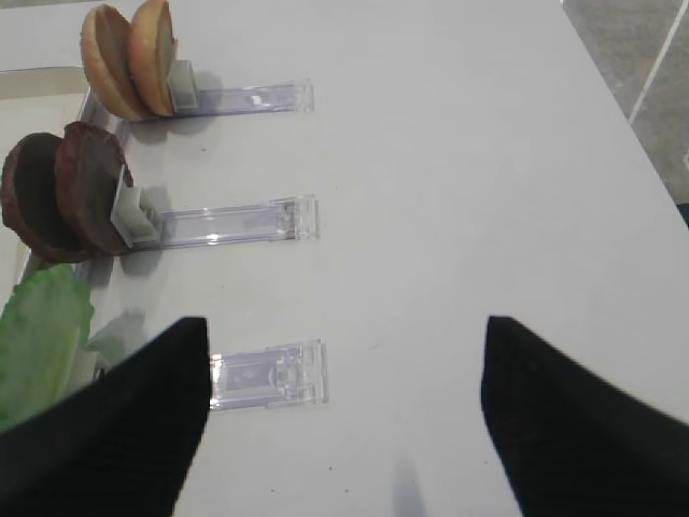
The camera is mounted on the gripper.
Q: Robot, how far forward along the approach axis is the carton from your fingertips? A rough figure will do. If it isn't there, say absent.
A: absent
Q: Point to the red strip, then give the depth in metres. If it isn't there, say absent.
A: absent
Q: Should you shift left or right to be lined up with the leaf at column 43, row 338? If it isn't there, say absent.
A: left
